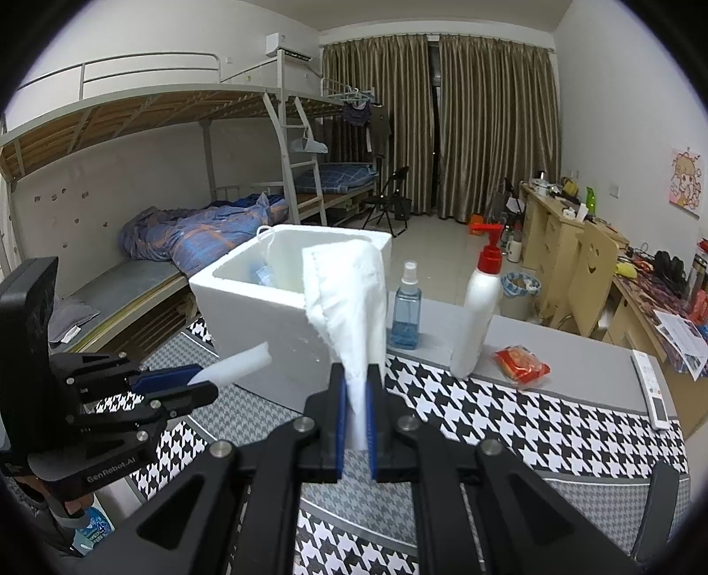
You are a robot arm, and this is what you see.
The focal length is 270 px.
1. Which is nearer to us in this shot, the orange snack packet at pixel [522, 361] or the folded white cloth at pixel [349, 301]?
folded white cloth
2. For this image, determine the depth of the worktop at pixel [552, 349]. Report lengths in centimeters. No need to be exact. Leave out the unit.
36
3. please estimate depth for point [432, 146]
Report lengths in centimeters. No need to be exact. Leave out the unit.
308
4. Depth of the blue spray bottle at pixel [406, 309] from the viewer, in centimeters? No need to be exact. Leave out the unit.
36
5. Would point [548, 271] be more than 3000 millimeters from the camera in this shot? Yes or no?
no
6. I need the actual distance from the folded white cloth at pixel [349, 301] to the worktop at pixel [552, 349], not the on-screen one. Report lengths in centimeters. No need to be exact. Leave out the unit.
42
